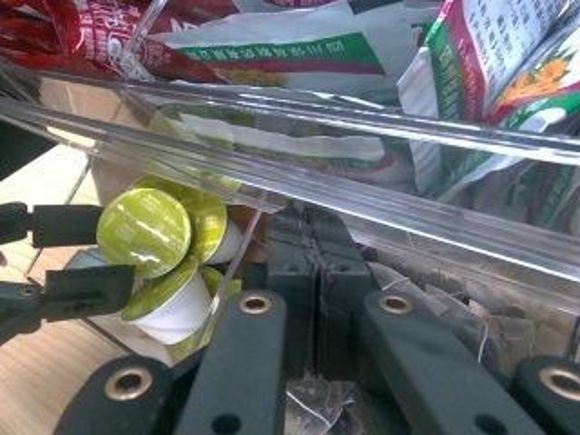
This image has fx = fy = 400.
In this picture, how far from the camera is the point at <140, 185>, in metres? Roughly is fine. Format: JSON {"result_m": 0.24}
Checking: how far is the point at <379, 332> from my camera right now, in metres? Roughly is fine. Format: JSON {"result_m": 0.07}
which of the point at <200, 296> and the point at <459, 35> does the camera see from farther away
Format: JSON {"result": "point at <200, 296>"}
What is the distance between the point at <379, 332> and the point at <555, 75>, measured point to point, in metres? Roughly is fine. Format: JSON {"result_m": 0.07}
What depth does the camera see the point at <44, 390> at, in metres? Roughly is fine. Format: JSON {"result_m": 0.26}
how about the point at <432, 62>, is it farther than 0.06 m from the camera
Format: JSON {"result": true}
